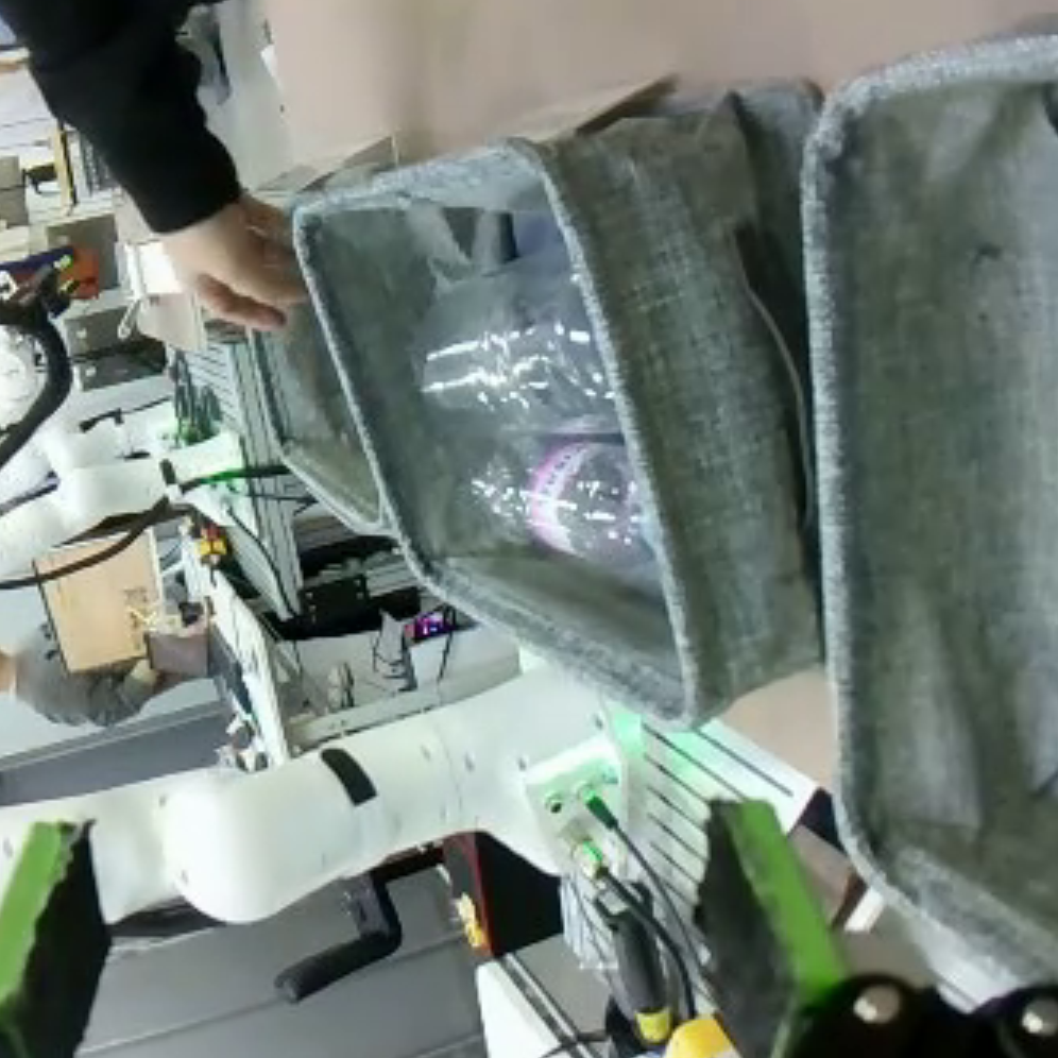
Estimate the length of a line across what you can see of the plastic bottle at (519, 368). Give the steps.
Physical size ≈ 8.1 cm
Edge pixels: (519, 262), (519, 428)
Size in the image = 428 - 262 = 166 px
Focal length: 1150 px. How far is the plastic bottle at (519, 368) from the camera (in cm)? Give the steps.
Depth = focal length × physical size / size in the image = 1150 × 8.1 / 166 = 56.1 cm
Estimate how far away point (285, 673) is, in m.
2.37
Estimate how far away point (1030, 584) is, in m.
0.31
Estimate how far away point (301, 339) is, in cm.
92.3
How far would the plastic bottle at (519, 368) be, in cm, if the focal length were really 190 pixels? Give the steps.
Depth = focal length × physical size / size in the image = 190 × 8.1 / 166 = 9.3 cm
